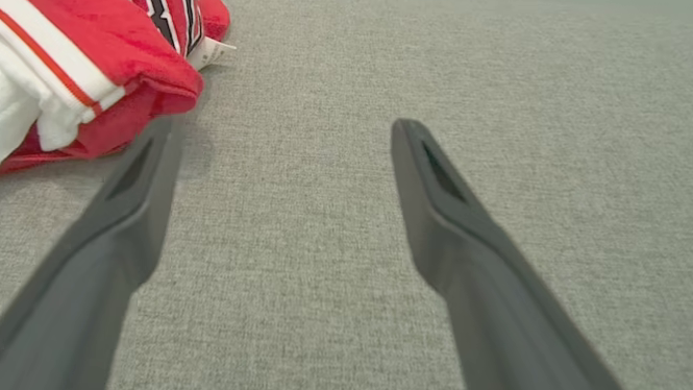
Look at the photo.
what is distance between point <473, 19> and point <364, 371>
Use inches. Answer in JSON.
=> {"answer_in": 11.1}
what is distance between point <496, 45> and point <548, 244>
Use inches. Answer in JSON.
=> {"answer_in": 6.5}
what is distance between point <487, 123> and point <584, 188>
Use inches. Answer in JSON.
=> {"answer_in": 2.1}
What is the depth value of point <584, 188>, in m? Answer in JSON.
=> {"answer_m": 0.251}
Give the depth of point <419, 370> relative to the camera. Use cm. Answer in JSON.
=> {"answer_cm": 18.6}
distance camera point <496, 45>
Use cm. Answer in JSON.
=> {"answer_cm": 34.2}
